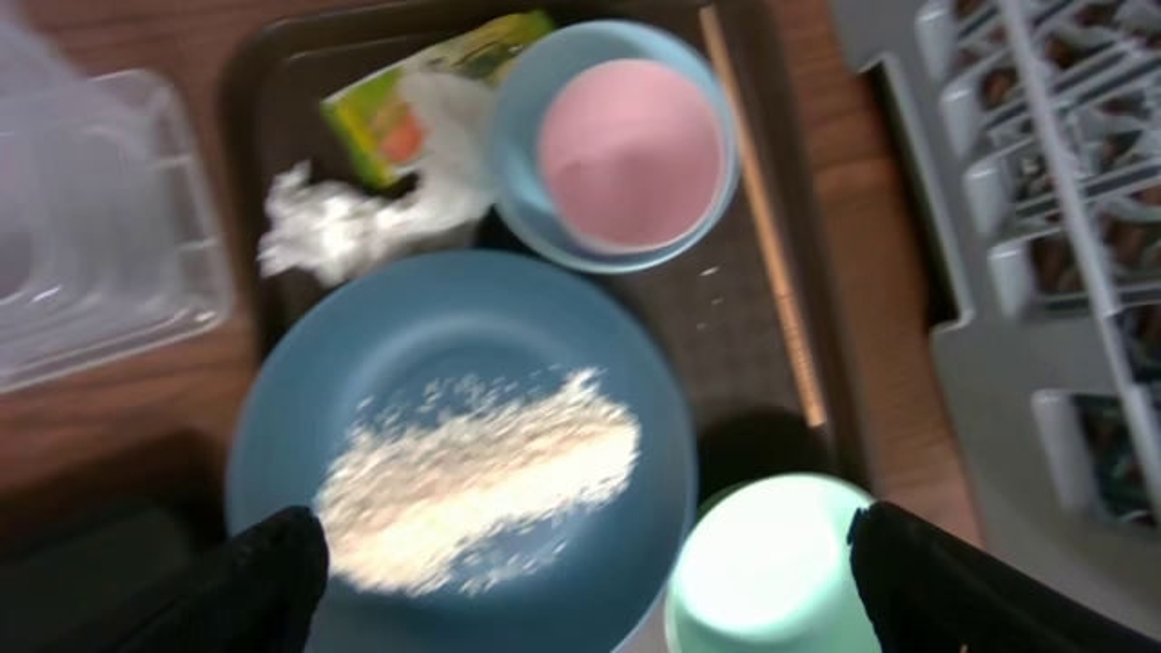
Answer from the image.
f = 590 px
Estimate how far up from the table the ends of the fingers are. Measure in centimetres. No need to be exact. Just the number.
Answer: 22
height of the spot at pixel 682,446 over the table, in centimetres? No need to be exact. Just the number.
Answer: 5
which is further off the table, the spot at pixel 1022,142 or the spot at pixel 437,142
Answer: spot at pixel 1022,142
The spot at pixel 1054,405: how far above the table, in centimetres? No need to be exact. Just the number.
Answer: 6
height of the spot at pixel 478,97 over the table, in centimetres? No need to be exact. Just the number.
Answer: 2
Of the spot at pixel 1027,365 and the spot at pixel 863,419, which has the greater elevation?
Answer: spot at pixel 1027,365
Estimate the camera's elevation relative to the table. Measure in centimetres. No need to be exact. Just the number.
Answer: 31
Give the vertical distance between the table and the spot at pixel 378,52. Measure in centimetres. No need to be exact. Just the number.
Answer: 0
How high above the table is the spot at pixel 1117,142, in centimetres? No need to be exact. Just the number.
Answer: 2
